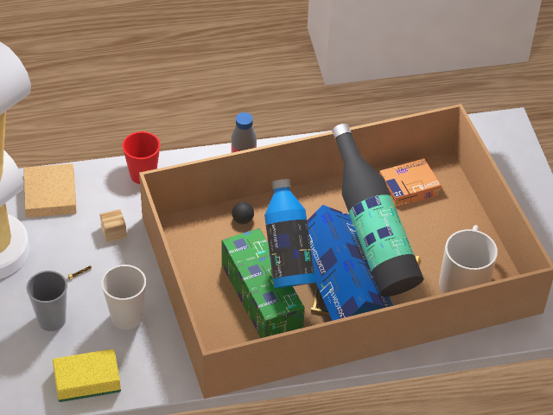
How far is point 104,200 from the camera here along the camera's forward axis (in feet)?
8.41

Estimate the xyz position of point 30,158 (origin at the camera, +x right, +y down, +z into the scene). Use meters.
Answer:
(-0.670, -0.133, 3.882)

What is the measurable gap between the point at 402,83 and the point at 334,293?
185.4 centimetres

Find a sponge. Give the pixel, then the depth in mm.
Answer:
[86,375], 2274 mm

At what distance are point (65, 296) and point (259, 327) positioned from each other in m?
0.32

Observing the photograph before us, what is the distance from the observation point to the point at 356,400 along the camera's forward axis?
3394 millimetres

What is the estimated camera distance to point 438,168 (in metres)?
2.63

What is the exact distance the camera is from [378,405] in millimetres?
3386

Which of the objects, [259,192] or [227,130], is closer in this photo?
[259,192]

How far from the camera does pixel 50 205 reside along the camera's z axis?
252.1 cm

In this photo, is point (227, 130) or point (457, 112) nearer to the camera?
point (457, 112)

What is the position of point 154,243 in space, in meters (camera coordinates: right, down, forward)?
(-0.211, 0.062, 2.458)

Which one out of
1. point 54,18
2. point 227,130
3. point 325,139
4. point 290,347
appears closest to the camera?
point 290,347

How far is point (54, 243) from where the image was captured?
8.184ft

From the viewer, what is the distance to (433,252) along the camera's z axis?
8.206 feet

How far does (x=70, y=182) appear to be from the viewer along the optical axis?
2.56 meters

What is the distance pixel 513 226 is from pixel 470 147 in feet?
0.63

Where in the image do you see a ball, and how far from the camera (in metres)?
(243,213), 2.503 metres

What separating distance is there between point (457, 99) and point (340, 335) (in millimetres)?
1918
